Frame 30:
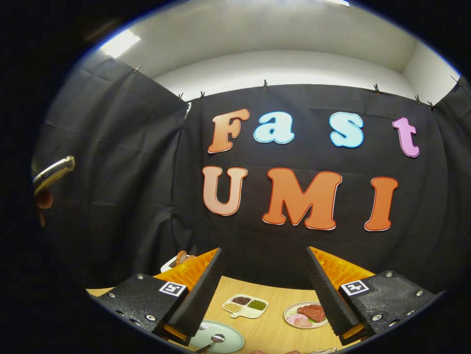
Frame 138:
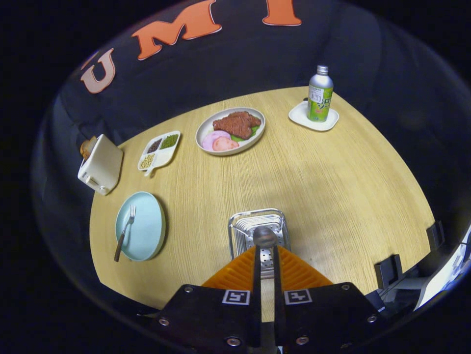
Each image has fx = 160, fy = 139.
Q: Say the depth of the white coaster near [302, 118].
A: approximately 412 mm
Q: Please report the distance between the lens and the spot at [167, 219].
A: approximately 357 mm
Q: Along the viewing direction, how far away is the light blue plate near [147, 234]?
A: approximately 343 mm
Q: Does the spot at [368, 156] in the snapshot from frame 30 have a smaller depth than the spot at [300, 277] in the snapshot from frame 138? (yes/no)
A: no
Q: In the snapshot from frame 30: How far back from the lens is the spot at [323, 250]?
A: approximately 606 mm
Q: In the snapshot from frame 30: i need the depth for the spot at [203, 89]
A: approximately 1155 mm
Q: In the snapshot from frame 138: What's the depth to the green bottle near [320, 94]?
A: approximately 306 mm
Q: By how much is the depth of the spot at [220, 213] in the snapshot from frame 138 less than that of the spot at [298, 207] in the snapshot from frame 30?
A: 360 mm
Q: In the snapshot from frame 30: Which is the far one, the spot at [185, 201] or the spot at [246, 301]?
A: the spot at [185, 201]
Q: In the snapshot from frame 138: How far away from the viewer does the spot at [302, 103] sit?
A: approximately 452 mm
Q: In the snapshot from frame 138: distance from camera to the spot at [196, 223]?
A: approximately 329 mm
